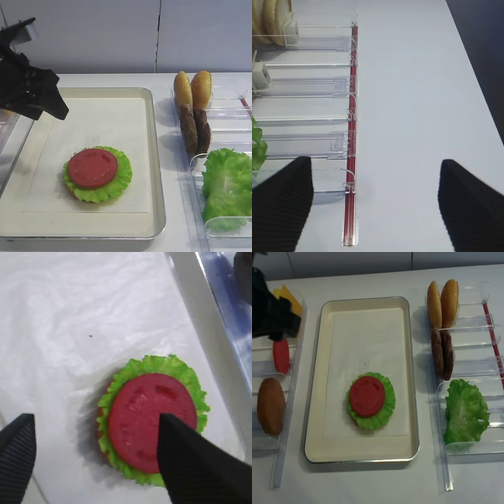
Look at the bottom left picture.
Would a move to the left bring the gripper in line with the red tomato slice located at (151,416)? nope
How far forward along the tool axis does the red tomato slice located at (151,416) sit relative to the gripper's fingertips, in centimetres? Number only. 9.5
